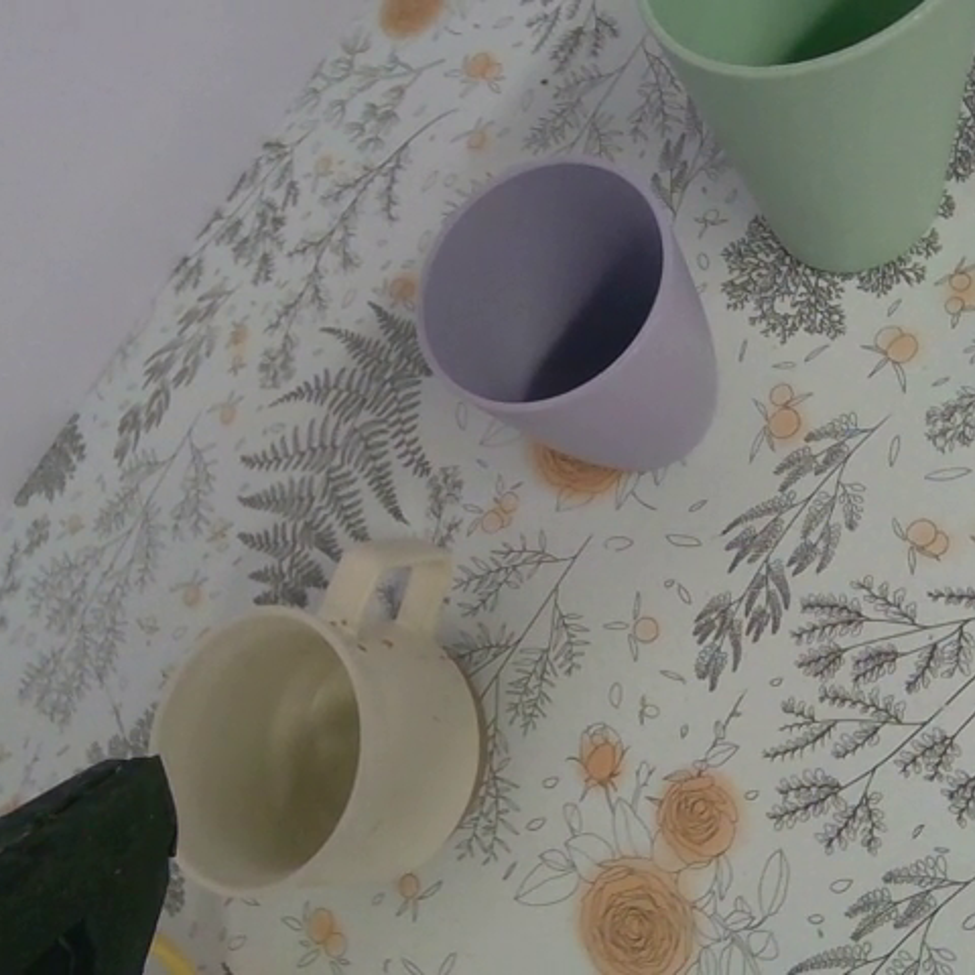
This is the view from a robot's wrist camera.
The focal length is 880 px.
Using only one horizontal arrow key, which one, left or right, walks a crosshair from the mint-green tumbler located at column 823, row 80 onto the lavender tumbler located at column 561, row 334?
left
With a depth crop keeping only points closer than some threshold, which of the mint-green tumbler located at column 823, row 80 or the lavender tumbler located at column 561, row 334 could be kept while the other is removed?
the mint-green tumbler
If this photo were turned upside down, would the lavender tumbler located at column 561, row 334 show up to the left or right of the mint-green tumbler located at column 823, row 80?
right
If they were exactly equal in size, which would fill more of the frame: the mint-green tumbler located at column 823, row 80 or the lavender tumbler located at column 561, row 334?
the mint-green tumbler
